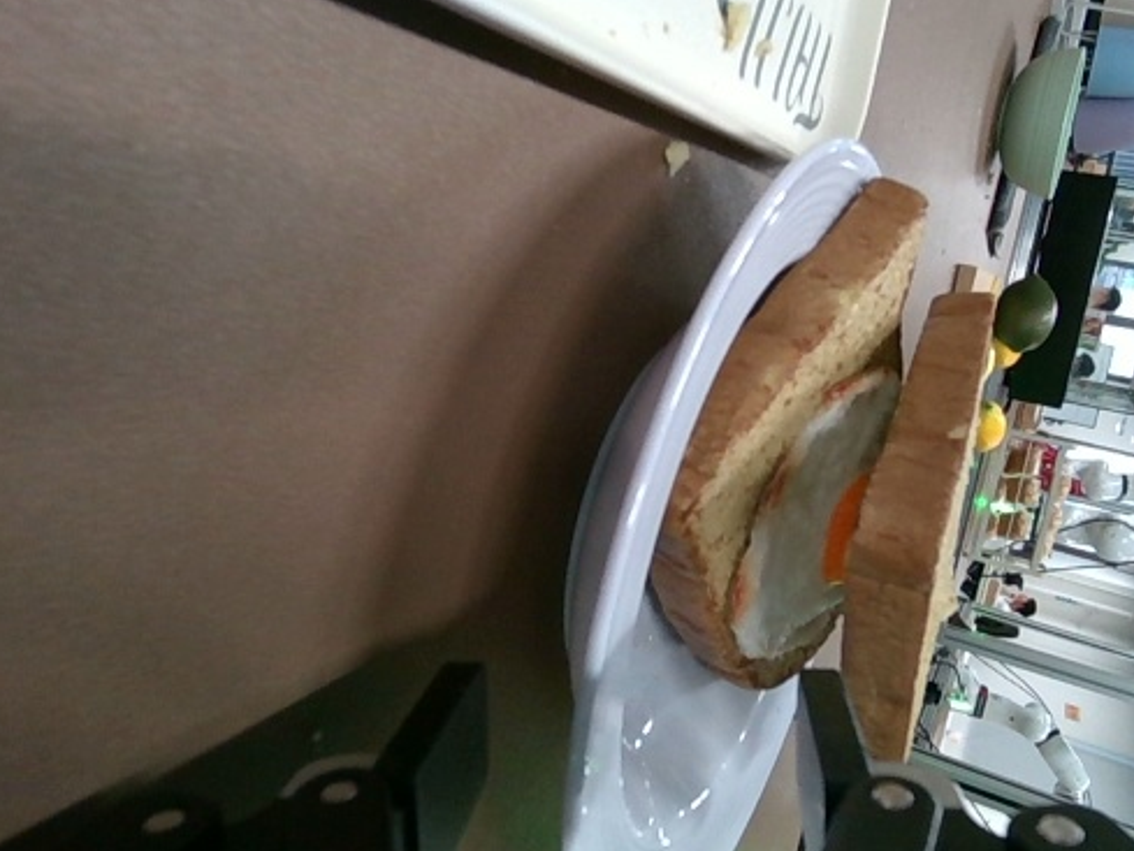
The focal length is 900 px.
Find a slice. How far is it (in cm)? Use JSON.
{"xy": [900, 566], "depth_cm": 20.6}
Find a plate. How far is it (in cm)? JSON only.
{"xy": [678, 745], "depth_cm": 25.2}
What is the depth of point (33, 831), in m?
0.099
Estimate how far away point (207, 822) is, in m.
0.106
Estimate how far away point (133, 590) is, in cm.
10.3
